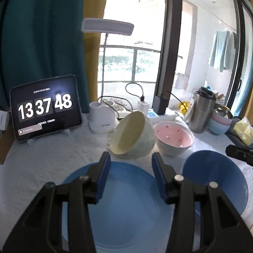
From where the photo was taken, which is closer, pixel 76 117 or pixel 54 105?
pixel 54 105

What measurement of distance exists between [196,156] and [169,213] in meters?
0.125

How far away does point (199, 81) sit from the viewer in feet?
7.059

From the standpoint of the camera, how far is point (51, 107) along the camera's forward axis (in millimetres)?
318

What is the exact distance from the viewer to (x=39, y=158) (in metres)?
0.246

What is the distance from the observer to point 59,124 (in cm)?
33.6

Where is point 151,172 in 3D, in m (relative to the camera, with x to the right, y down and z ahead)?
(0.058, 0.109, 0.262)

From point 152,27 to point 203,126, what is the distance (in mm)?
2041

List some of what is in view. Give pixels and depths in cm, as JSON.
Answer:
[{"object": "light blue plate", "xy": [119, 210], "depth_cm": 17.3}, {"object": "green bowl", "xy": [130, 136], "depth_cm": 31.1}, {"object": "pink bowl", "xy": [173, 138], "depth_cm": 35.7}]

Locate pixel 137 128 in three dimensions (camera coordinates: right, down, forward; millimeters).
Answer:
(27, 6, 302)

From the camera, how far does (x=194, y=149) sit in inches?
13.13

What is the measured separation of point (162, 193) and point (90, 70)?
0.394m

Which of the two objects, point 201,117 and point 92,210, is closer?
point 92,210

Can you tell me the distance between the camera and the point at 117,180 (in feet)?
0.735

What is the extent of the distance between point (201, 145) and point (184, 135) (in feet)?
0.306

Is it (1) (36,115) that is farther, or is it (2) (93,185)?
(1) (36,115)

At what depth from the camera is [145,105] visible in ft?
1.314

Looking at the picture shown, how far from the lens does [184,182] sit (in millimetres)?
69
